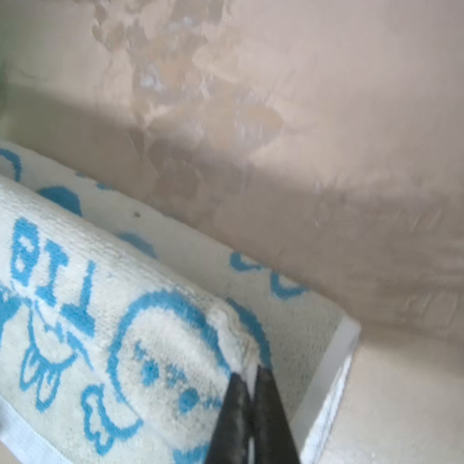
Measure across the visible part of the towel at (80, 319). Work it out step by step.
Physical size ≈ 16.6 cm
Endpoints: (14, 452), (139, 203)
Apparent size = sqrt((139 - 14)^2 + (452 - 203)^2) = 279 px
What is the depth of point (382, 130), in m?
0.147
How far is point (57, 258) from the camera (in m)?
0.139
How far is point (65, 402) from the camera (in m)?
0.194
